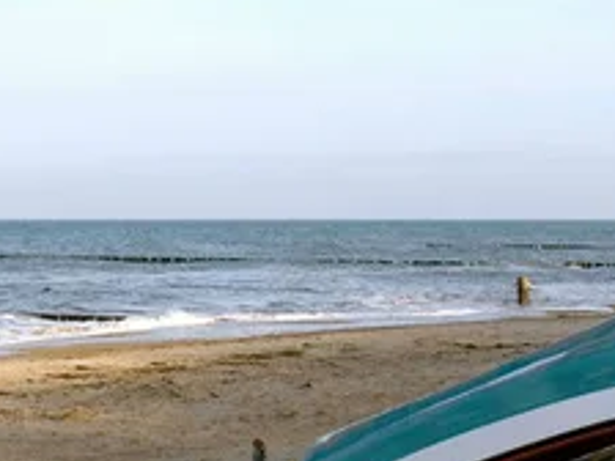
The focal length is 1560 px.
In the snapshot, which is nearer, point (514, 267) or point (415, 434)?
point (415, 434)

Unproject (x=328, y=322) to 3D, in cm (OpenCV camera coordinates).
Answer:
(40, 177, 2996)

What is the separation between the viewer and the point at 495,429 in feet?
22.0

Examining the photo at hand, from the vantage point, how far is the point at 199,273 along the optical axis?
191 ft

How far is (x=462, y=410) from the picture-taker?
22.6ft

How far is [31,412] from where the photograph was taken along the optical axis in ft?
46.4

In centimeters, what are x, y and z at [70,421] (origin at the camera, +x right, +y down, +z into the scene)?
(-207, 167, 1361)

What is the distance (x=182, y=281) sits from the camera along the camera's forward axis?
51.4 m

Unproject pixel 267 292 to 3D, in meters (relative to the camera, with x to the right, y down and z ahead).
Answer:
(-1.11, 1.73, 43.38)

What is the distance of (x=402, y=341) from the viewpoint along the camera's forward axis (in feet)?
72.8

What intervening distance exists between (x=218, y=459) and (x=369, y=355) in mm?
8604

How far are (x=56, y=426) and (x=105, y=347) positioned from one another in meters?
10.5

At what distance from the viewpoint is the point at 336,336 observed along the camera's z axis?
2420 centimetres

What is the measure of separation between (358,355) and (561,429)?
13.2 metres

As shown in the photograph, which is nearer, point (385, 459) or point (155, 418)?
point (385, 459)

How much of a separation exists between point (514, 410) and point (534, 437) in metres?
0.15

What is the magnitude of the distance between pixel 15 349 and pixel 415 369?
8.48 metres

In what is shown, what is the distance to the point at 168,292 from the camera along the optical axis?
44404mm

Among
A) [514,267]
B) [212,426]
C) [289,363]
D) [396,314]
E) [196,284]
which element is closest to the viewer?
[212,426]

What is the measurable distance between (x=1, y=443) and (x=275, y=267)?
50051 millimetres

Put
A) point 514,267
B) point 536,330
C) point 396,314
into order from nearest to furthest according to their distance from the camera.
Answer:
point 536,330 → point 396,314 → point 514,267

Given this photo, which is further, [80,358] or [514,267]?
[514,267]

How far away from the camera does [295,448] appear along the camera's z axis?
11.7 metres
